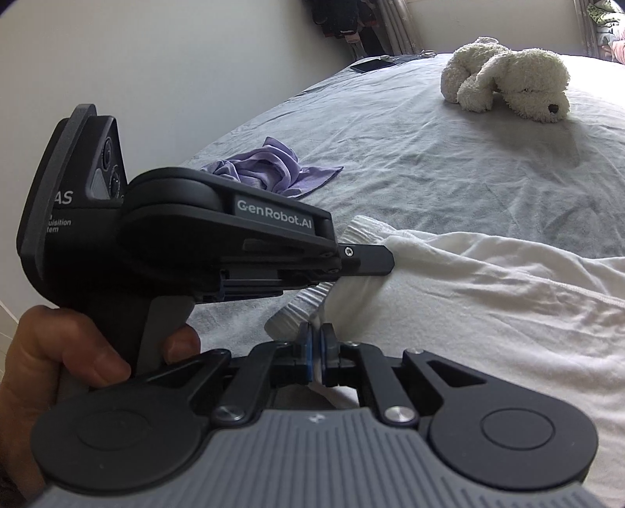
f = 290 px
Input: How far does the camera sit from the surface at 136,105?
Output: 1.155 m
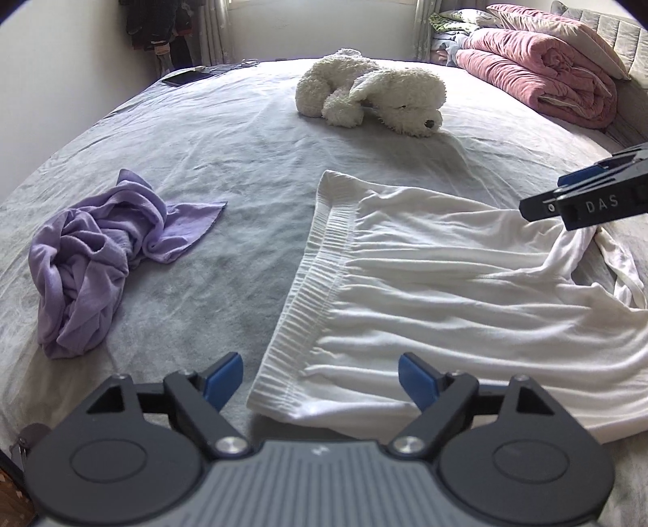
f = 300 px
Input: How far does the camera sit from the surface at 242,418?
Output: 0.161 m
